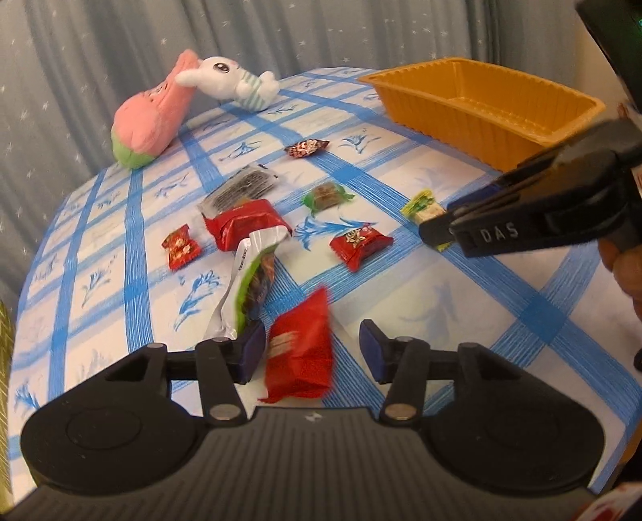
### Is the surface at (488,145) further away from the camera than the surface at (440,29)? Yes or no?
no

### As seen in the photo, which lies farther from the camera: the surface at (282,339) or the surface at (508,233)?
That would be the surface at (282,339).

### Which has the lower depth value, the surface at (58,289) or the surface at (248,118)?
The surface at (58,289) is closest.

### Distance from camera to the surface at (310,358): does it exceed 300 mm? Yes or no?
no

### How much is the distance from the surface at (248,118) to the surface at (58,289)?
That's roughly 423 mm.

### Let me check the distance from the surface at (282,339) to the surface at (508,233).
They're about 115 mm apart.

